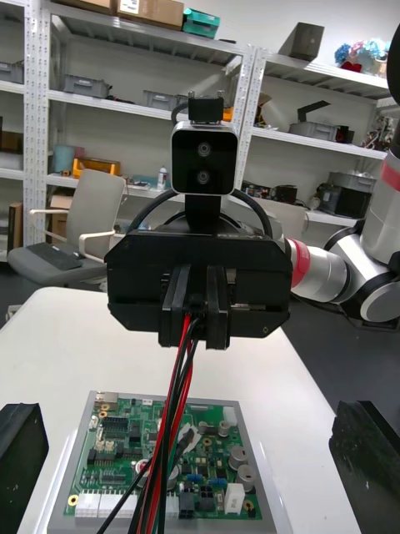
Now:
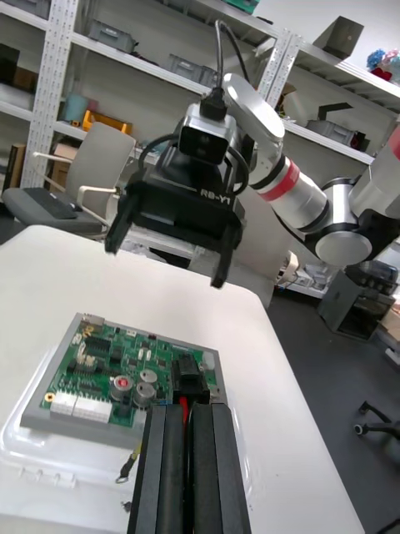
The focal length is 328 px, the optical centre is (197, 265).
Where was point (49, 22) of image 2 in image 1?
[25, 85]
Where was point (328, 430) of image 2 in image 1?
hidden
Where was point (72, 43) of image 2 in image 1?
[50, 100]
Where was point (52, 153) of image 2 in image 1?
[49, 205]
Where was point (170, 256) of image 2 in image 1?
hidden
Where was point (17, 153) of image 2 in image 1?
[15, 212]
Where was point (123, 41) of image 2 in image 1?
[97, 88]
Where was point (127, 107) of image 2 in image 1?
[112, 147]
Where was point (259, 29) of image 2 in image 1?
[224, 50]
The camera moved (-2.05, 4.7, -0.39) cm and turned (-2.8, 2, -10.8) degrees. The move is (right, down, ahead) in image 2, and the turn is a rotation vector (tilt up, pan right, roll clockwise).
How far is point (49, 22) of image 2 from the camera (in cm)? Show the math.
Same point in image 1: (25, 85)
Lens distortion: too large to triangulate
Estimated depth ≈ 196.4 cm
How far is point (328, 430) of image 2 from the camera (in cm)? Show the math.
Same point in image 1: hidden, so can't triangulate
Estimated depth ≈ 159.0 cm
